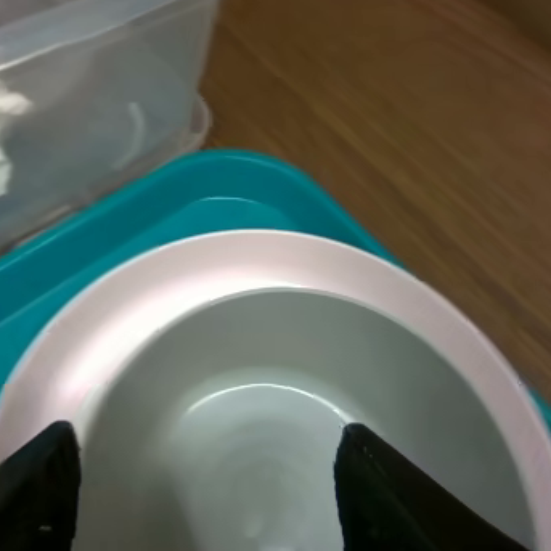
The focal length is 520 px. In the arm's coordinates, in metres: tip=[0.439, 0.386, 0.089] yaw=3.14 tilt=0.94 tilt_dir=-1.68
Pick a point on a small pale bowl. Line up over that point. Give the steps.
Small pale bowl: pixel (259, 394)
Going straight down, the gripper lands at: (169, 491)
Offset right in the picture ≈ 0.032 m
Offset up in the picture ≈ 0.034 m
Picture right, in the arm's axes = (cos(yaw), sin(yaw)) = (cos(3.14), sin(3.14)) = (-1.000, 0.002)
Picture up, in the arm's axes = (-sin(yaw), cos(yaw)) = (-0.002, -1.000)
Move = offset right × picture right + offset up × picture up = 0.032 × (-1.000, 0.002) + 0.034 × (-0.002, -1.000) = (-0.032, -0.034) m
Goal = tip + move = (0.439, 0.386) + (-0.032, -0.034) = (0.407, 0.352) m
Distance to move = √((-0.032)² + (-0.034)²) = 0.047 m
Lined up before the move (within 0.02 m)? 0.047 ≥ 0.02, so no
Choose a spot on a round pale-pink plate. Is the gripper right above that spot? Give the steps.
Round pale-pink plate: pixel (74, 367)
Going straight down, the gripper lands at: (169, 491)
Offset right in the picture ≈ -0.035 m
Offset up in the picture ≈ 0.038 m
Picture right, in the arm's axes = (cos(yaw), sin(yaw)) = (cos(3.14), sin(3.14)) = (-1.000, 0.002)
Picture up, in the arm's axes = (-sin(yaw), cos(yaw)) = (-0.002, -1.000)
Move = offset right × picture right + offset up × picture up = -0.035 × (-1.000, 0.002) + 0.038 × (-0.002, -1.000) = (0.035, -0.038) m
Goal = tip + move = (0.439, 0.386) + (0.035, -0.038) = (0.474, 0.348) m
Distance to move = √(0.035² + (-0.038)²) = 0.052 m
Lined up (within 0.02 m)? 0.052 ≥ 0.02, so no
